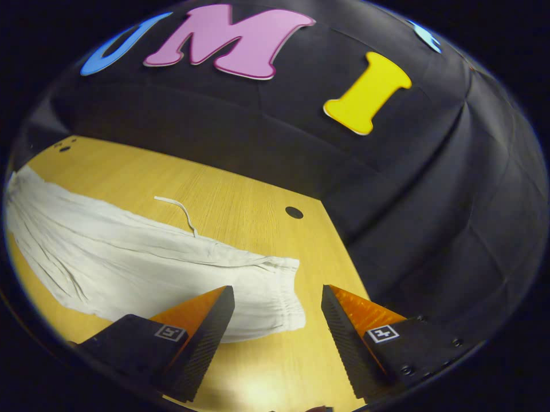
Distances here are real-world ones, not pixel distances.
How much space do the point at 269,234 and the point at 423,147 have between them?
2.238 ft

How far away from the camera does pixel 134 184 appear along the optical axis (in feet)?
1.11

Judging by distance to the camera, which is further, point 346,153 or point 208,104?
point 346,153

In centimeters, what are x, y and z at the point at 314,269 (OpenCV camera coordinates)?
(7.8, 14.2, 33.4)

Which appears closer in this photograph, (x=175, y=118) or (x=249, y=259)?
(x=249, y=259)

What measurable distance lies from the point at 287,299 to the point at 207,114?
51.4 centimetres

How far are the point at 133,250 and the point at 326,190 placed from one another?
59.5 cm

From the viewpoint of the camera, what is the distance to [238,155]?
0.52 metres

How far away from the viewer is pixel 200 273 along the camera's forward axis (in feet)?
0.76

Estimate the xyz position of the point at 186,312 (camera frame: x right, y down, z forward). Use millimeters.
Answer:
(-57, 77, 89)

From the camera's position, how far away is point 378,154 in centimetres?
52.6

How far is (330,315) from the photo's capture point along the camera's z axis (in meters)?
0.10

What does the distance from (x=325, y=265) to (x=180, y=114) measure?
1.864ft

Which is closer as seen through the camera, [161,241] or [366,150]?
[161,241]

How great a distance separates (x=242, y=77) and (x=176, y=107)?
199 mm

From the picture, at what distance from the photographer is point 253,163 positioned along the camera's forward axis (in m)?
0.55

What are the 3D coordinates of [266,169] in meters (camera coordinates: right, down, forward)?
(-0.026, -0.131, 0.562)

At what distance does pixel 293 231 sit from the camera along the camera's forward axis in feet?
1.39

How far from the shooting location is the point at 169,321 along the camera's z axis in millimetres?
74

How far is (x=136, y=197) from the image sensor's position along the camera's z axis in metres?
0.31

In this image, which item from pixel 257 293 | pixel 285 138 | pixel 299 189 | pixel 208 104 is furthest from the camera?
pixel 299 189

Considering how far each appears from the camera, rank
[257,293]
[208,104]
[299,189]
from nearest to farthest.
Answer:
[257,293]
[208,104]
[299,189]

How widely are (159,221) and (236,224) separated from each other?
15.7cm
